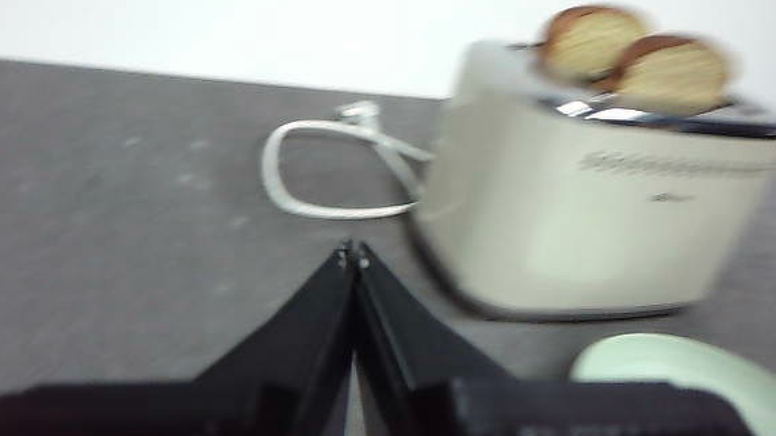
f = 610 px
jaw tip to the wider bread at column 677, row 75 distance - 37.8 cm.
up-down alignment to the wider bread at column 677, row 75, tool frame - Down by 3.7 cm.
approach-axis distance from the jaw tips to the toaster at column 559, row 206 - 25.8 cm.
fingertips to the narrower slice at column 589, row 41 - 41.8 cm.
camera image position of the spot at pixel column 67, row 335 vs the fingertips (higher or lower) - Lower.
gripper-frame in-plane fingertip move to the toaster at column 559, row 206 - Right by 14.0 cm and down by 11.6 cm.
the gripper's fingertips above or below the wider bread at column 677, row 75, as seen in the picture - Below.
